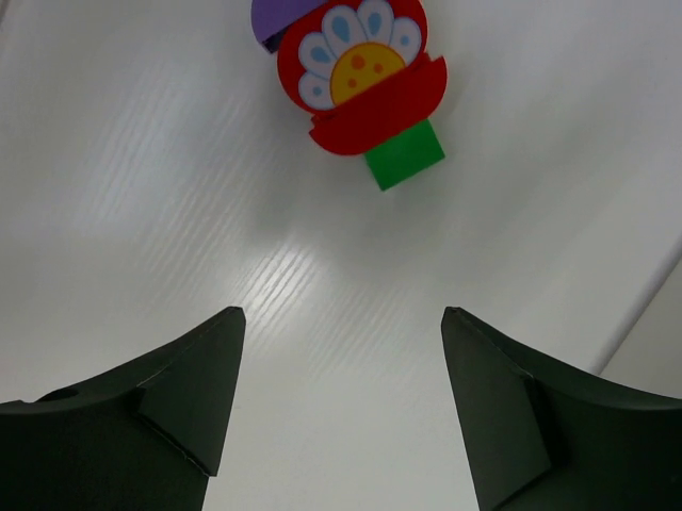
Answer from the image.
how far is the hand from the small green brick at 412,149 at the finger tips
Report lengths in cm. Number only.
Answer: 8.2
